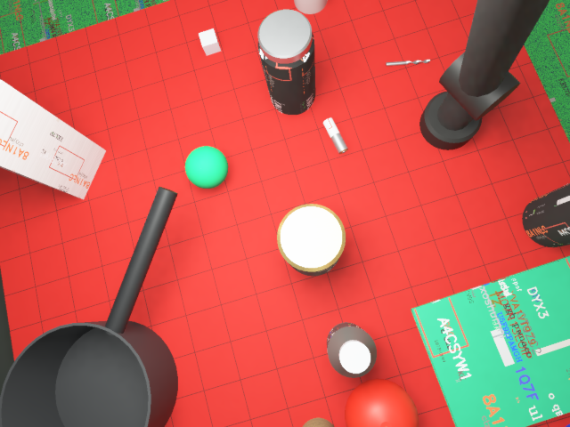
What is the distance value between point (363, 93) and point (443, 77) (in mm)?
150

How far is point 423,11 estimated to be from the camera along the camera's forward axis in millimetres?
609

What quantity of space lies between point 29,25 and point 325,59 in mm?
1544

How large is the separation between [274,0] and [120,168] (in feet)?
1.114

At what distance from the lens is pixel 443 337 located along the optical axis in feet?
1.680

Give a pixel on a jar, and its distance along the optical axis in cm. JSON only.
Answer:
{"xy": [288, 60], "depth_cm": 45.6}

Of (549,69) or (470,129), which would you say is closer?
(470,129)

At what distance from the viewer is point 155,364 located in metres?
0.481

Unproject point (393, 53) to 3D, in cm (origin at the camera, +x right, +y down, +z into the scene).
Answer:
(15.5, -22.8, 60.0)

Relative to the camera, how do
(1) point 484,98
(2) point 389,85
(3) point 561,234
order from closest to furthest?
(1) point 484,98, (3) point 561,234, (2) point 389,85

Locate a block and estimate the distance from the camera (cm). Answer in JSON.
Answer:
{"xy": [209, 42], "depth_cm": 60.1}

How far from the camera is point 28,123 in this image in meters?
0.456

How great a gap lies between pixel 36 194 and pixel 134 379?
298 millimetres

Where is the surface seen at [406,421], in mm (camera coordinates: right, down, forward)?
(128, 220, 443)

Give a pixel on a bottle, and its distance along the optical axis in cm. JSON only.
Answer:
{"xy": [351, 350], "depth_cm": 41.3}

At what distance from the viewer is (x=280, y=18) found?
45.8 centimetres

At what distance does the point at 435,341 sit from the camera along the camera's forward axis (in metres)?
0.512

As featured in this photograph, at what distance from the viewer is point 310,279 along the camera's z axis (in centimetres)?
54.8

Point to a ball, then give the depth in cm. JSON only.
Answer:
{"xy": [207, 167], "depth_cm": 53.2}

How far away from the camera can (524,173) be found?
0.552 meters

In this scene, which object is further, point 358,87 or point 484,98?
point 358,87
